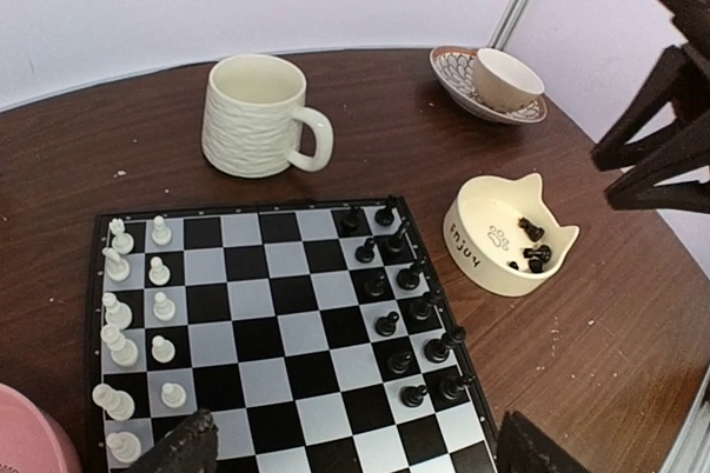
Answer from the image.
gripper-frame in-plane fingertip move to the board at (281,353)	Left by 52 millimetres, then down by 98 millimetres
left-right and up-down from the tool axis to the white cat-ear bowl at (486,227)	Right by 134 millimetres, then down by 75 millimetres
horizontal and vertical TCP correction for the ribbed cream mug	Left by 85 millimetres, then up by 47 millimetres
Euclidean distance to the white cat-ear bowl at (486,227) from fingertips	339 millimetres
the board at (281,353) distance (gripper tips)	178 millimetres
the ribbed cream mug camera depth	312 millimetres
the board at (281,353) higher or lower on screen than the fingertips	Higher
